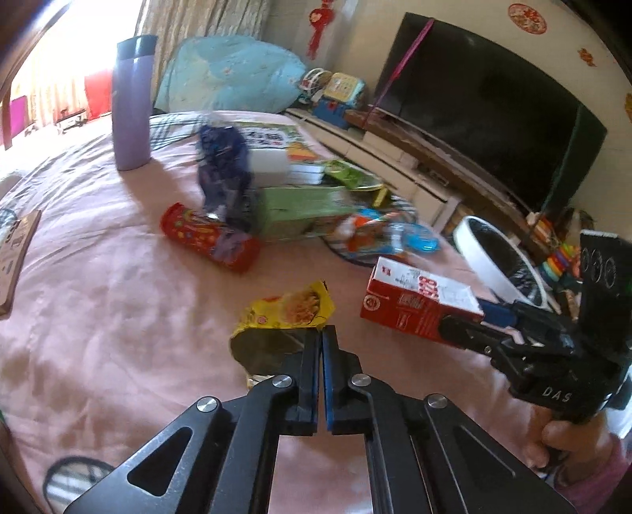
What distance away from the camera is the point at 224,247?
17.8 centimetres

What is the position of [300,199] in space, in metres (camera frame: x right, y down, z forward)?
(-0.016, -0.061, 0.202)

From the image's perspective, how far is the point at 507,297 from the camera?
0.807 ft

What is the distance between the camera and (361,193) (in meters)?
0.31

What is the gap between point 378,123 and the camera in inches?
43.09

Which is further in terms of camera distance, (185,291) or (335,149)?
(335,149)

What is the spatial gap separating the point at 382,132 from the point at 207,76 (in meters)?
1.15

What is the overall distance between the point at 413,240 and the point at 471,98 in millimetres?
1182

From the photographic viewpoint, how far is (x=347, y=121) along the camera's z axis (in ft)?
3.77

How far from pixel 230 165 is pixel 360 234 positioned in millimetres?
137

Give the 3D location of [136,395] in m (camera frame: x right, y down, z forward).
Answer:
(-0.113, 0.077, 0.105)

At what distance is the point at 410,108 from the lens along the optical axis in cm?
107.5

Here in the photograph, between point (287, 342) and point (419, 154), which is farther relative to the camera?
point (419, 154)

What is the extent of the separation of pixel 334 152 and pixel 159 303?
1327mm

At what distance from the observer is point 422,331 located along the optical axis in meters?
0.16

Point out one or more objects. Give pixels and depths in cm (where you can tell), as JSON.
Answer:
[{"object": "yellow snack wrapper", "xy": [285, 312], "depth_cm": 12.6}, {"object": "pink bedsheet", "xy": [99, 300]}, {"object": "purple flask", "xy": [132, 102]}]

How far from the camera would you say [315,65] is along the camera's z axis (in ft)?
4.24

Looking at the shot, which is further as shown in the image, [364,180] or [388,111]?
[388,111]
